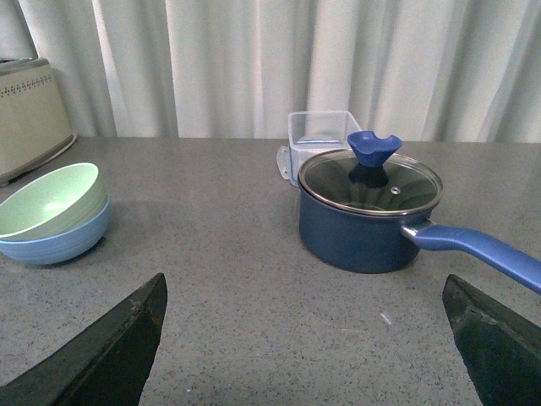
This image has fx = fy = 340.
> Lateral shift needed to align the end effector with the pot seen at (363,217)?
3.4 in right
> How far apart are the fingertips and the blue bowl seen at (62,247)?
14.5 in
> How much does the wrist need to advance for the fingertips to be even with the pot?
8.5 in
